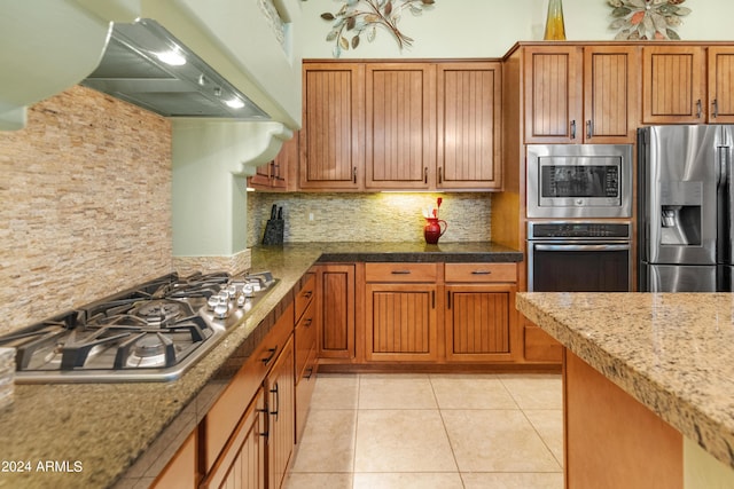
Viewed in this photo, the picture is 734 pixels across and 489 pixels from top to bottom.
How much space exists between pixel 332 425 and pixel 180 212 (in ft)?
4.59

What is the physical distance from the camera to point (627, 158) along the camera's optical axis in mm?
3098

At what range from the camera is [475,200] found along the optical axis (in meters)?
3.85

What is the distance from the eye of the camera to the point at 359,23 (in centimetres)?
371

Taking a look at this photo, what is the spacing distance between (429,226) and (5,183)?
289 centimetres

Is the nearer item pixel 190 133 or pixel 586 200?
pixel 190 133

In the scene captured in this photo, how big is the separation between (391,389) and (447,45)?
275 centimetres

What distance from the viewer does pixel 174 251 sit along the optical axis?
2189 millimetres

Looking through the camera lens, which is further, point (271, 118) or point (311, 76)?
point (311, 76)

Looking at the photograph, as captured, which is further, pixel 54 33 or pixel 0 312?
pixel 0 312

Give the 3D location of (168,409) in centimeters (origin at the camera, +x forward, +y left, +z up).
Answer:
(73, 32, -27)

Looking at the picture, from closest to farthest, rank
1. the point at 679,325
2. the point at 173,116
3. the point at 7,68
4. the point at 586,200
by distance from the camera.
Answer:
the point at 7,68 → the point at 679,325 → the point at 173,116 → the point at 586,200

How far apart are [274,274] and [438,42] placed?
8.52 ft

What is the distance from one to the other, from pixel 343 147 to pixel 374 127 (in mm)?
281

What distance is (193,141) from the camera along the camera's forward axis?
2.16 metres

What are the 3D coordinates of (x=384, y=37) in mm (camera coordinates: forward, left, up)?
(3721, -146, 1706)

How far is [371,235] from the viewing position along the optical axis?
12.7 ft

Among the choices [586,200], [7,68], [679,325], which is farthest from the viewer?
[586,200]

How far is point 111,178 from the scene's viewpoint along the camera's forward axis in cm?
163

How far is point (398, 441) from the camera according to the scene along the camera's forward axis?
2.34 m

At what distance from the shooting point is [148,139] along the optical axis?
1912mm

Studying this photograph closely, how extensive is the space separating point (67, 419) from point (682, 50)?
393 cm

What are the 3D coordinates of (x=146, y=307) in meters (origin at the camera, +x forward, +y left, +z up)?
(1.36, 0.66, -0.19)
